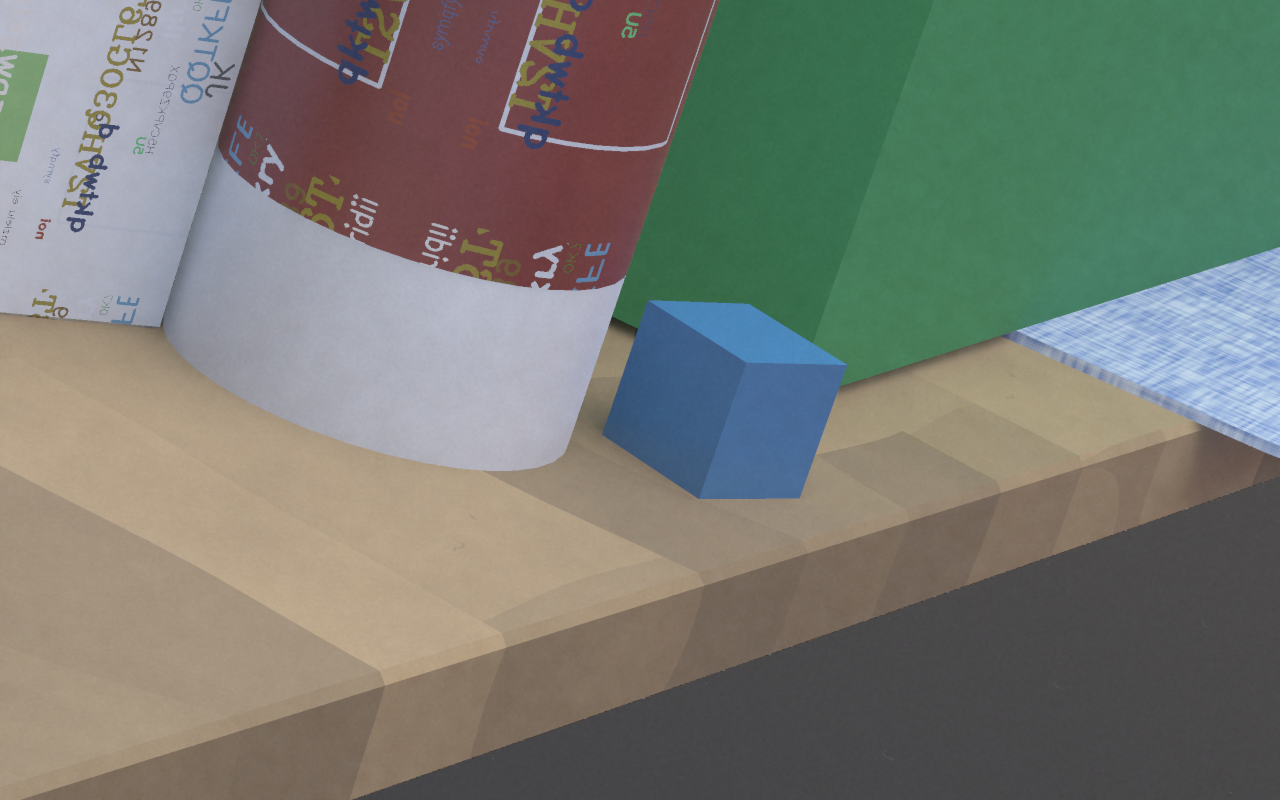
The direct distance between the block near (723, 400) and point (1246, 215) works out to 14.7 inches.
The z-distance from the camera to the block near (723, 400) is 38.9 inches.
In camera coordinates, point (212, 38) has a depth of 37.8 inches.
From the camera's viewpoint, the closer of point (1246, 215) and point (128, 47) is point (128, 47).
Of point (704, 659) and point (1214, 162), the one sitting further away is point (1214, 162).
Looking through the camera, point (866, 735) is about 135.5 inches away.
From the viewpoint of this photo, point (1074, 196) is 46.7 inches away.
